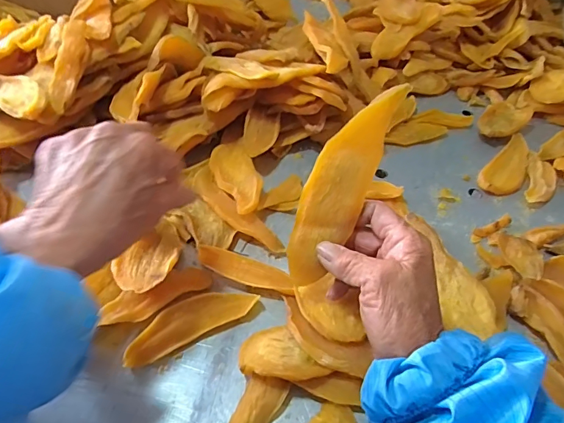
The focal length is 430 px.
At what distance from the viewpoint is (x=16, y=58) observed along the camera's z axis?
48.2 centimetres

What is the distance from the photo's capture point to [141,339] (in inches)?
12.83

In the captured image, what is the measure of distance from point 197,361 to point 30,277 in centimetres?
14.8

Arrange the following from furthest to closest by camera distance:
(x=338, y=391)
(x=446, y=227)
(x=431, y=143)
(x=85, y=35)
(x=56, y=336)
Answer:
1. (x=431, y=143)
2. (x=85, y=35)
3. (x=446, y=227)
4. (x=338, y=391)
5. (x=56, y=336)

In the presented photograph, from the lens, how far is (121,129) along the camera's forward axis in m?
0.283

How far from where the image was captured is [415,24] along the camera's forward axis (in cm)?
58.9

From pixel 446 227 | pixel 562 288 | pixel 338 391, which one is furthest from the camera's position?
pixel 446 227

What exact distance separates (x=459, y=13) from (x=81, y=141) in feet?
1.896

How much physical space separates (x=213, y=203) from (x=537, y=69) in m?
0.505

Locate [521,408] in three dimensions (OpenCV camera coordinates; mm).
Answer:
(118, 97, 204)

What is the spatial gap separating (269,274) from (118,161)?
152 millimetres

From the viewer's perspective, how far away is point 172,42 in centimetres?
48.5

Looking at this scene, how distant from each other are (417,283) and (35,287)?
0.199 meters

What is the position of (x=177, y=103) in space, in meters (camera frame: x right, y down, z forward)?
(-0.113, -0.118, 0.481)

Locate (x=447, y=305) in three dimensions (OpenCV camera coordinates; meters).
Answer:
(0.137, 0.078, 0.345)

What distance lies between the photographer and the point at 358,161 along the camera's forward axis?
29.4cm

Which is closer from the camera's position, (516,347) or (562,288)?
(516,347)

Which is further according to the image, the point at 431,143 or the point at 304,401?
the point at 431,143

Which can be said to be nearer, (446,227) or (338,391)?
(338,391)

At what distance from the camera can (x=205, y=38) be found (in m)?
0.571

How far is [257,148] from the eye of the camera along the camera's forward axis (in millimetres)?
462

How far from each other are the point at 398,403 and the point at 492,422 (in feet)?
0.157

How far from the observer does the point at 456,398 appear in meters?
0.212
